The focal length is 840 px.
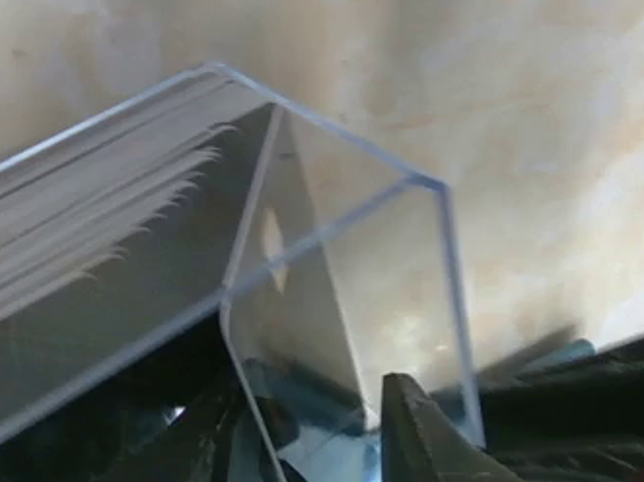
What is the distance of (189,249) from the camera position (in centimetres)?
11.8

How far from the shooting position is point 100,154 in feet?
0.47

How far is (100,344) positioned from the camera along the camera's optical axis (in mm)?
107

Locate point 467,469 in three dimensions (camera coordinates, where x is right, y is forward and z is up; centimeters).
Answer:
(1.7, 9.6, -2.6)

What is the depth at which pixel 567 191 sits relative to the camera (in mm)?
240

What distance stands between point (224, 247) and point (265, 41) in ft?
0.20

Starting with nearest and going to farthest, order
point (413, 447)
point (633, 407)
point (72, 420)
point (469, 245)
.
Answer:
point (413, 447) → point (72, 420) → point (633, 407) → point (469, 245)

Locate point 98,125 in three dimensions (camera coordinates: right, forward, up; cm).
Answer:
(-3.9, 14.8, 2.0)

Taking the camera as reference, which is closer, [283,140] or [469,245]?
[283,140]

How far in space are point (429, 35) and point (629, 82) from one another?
0.249ft

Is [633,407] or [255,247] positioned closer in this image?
[255,247]

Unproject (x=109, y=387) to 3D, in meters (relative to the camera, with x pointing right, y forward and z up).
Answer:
(-0.033, 0.128, -0.023)

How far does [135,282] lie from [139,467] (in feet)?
0.09

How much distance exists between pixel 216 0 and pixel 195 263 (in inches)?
2.47

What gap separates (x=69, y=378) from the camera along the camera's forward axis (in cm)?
10.5

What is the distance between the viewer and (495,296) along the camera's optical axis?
0.799ft

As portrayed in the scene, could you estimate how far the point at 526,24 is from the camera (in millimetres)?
202

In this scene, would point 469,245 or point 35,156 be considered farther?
point 469,245

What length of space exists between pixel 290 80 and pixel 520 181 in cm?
8.2

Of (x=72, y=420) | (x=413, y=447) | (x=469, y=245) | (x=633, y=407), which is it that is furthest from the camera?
(x=469, y=245)

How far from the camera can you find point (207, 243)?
118 millimetres

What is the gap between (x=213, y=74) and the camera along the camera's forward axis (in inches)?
6.18
